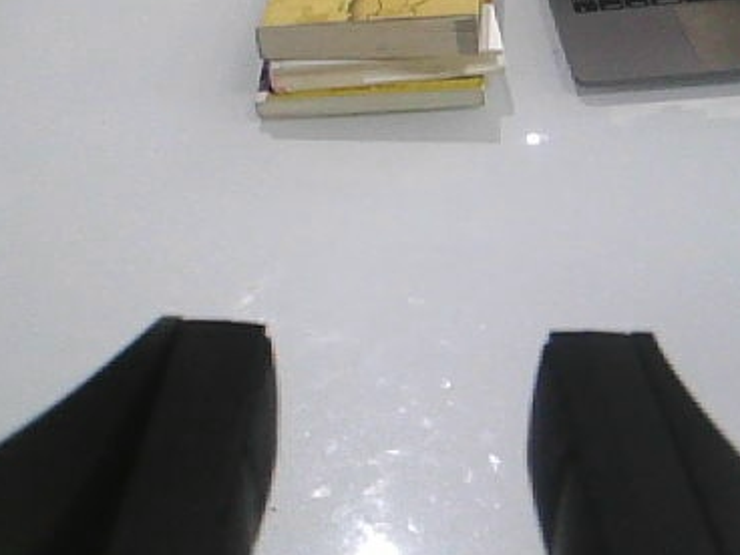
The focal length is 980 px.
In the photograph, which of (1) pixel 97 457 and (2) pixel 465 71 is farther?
(2) pixel 465 71

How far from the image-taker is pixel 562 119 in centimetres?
62.4

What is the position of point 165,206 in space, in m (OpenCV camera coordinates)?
(-0.123, -0.043, 0.598)

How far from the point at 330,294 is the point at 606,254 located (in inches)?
5.91

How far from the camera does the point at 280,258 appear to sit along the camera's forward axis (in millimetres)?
554

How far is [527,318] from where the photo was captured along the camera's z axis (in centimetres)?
50.4

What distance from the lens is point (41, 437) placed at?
3.53 inches

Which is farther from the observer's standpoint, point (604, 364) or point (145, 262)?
point (145, 262)

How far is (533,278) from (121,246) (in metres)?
0.24

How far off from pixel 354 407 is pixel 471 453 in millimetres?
60

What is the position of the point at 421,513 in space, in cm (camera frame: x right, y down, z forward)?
(2.2, 9.9, 43.2)

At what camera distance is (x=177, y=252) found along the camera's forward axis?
0.57 meters

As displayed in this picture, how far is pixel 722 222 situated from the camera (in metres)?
0.54

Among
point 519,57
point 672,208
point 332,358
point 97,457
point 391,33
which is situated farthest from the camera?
point 519,57

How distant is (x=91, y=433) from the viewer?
0.09 m

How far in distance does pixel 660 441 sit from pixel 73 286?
1.636 feet

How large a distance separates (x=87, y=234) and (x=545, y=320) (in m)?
0.27

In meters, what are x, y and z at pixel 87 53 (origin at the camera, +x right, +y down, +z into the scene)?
(-0.212, -0.168, 0.739)

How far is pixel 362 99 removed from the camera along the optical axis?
0.64 m

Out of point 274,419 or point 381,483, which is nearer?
point 274,419

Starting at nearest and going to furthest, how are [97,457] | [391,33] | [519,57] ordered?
1. [97,457]
2. [391,33]
3. [519,57]

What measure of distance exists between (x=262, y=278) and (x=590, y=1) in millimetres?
346

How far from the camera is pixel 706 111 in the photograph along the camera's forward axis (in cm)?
61.6
